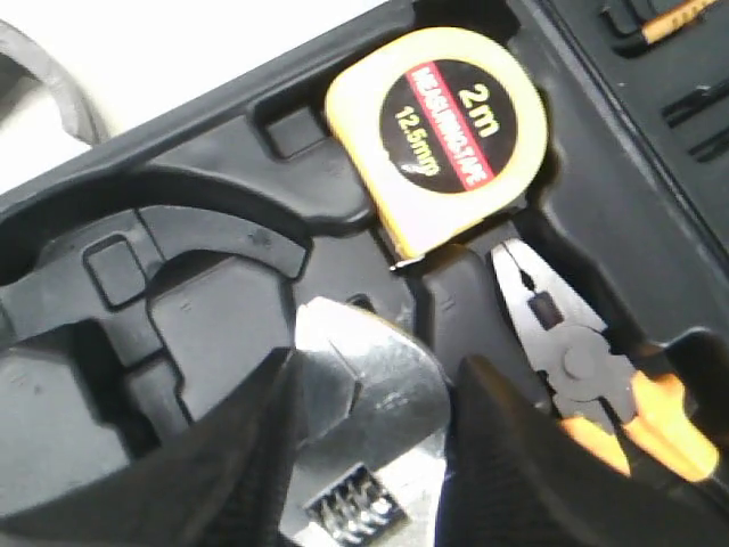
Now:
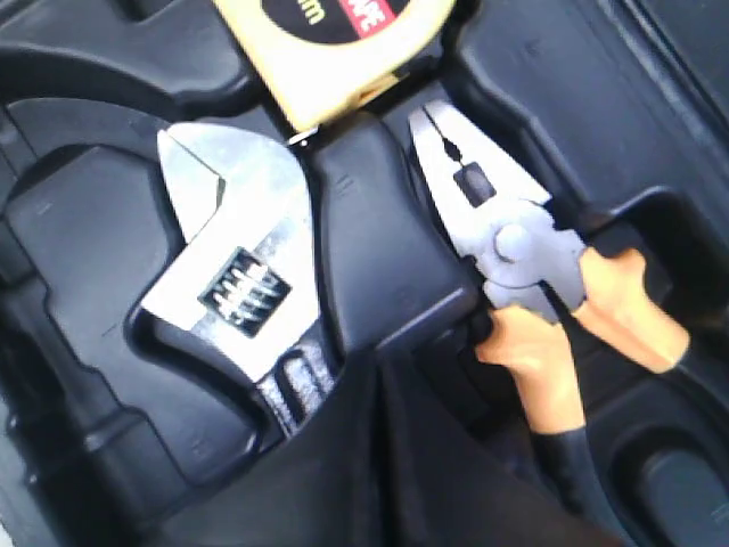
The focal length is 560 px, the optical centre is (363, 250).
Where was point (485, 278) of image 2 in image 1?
[555, 391]
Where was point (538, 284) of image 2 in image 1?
[597, 399]
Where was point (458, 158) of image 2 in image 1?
[532, 288]
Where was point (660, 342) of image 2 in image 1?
[696, 456]
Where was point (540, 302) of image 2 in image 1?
[599, 415]
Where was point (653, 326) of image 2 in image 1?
[691, 442]
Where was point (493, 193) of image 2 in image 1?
[561, 319]
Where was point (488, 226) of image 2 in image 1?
[557, 346]
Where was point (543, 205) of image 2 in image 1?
[601, 333]
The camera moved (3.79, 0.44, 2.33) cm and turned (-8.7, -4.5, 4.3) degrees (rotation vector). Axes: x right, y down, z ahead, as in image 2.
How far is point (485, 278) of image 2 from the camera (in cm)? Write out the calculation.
Match in image 1: (555, 391)
Lens distortion: small
Corrected for the turn = (555, 391) rotated by (8.7, 4.5, -4.3) degrees = (607, 290)
Shift in x = 607 - 485 = 122 px
Pixels from centre = 607 - 363 = 244 px
Depth = (focal length · move right - pixels from centre · move ahead) / shift = (560 · 3.79 - 244 · 2.33) / 122 = (2122.4 - 568.52) / 122 = 1553.88 / 122 = 12.7 cm
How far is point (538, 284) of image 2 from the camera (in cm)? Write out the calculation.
Match in image 1: (597, 399)
Lens distortion: small
Corrected for the turn = (597, 399) rotated by (8.7, 4.5, -4.3) degrees = (651, 295)
Shift in x = 651 - 538 = 113 px
Pixels from centre = 651 - 363 = 288 px
Depth = (focal length · move right - pixels from centre · move ahead) / shift = (560 · 3.79 - 288 · 2.33) / 113 = (2122.4 - 671.04) / 113 = 1451.36 / 113 = 12.8 cm
